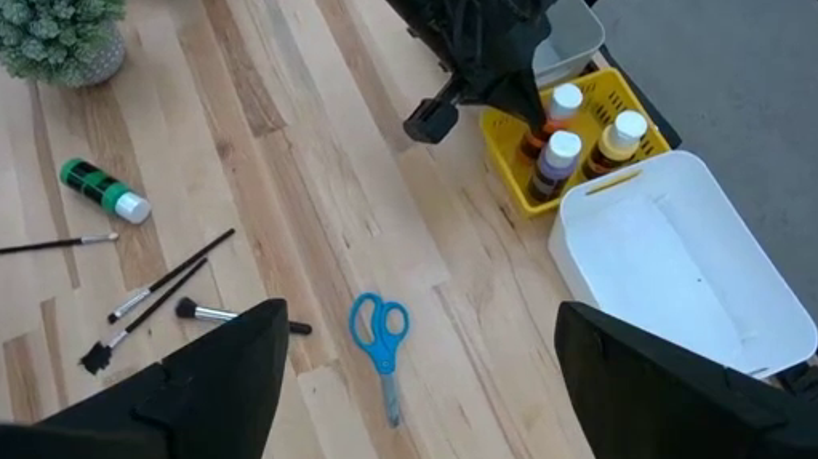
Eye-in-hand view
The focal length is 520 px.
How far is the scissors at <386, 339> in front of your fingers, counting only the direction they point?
32.9 cm

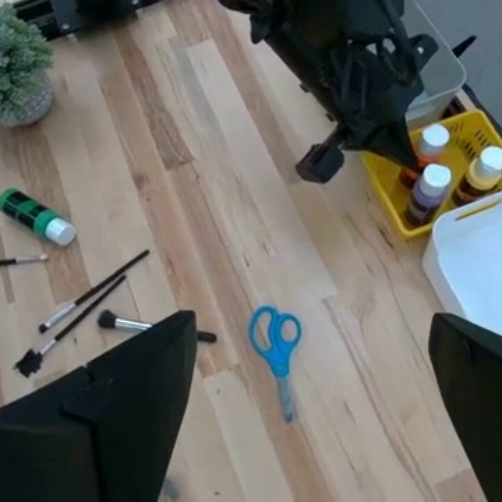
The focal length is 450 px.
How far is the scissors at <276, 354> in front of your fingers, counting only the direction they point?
32.3 cm

